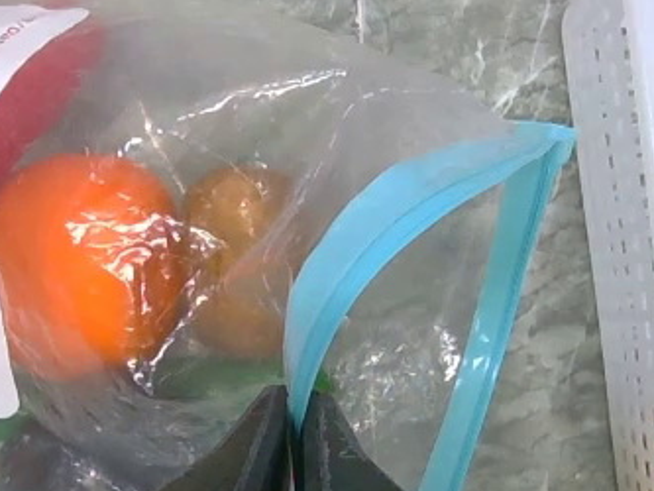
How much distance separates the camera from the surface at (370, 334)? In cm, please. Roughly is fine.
I'd say 30 centimeters.

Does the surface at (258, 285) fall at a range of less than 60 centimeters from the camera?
Yes

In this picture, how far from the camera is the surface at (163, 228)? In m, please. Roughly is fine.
Looks like 0.25 meters.

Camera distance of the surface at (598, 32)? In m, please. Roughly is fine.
Its depth is about 0.29 meters.

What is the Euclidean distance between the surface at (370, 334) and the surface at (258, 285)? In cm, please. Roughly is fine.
Approximately 6 centimeters.

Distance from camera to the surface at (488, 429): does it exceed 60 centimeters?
No

